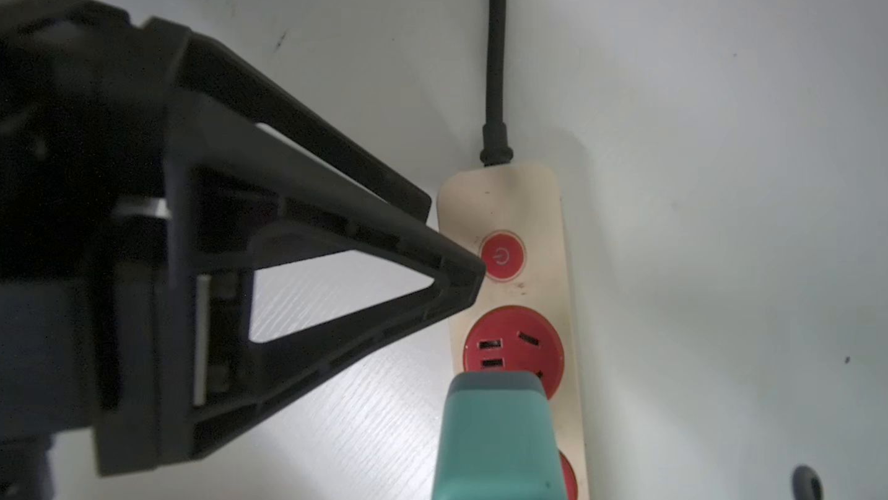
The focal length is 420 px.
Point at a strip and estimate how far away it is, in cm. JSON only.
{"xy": [549, 217], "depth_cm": 15.7}
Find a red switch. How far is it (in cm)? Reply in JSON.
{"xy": [503, 256], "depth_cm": 15.8}
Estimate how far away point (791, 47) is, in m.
0.163
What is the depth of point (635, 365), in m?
0.174
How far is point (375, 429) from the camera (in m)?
0.192
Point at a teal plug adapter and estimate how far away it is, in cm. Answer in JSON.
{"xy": [498, 463], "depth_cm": 8.2}
